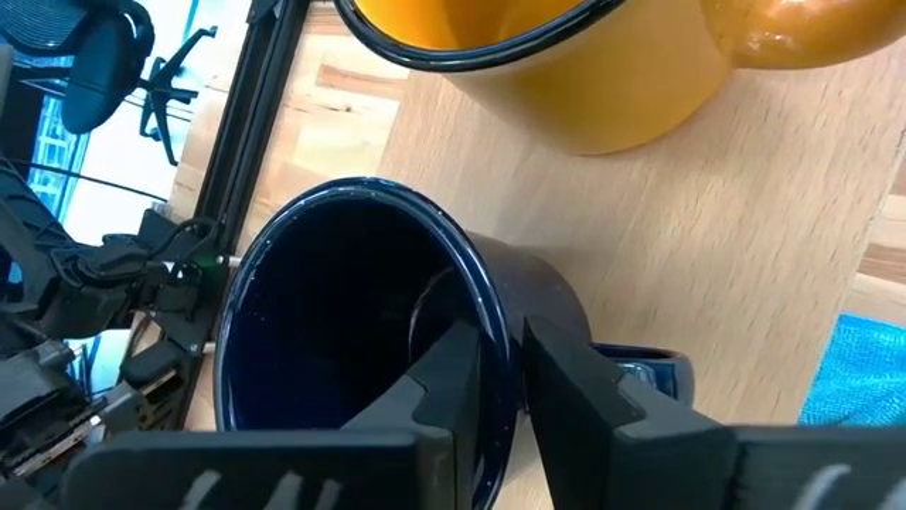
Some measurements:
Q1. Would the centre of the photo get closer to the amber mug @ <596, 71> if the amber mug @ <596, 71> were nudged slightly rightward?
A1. no

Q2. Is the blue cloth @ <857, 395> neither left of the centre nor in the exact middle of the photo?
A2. yes

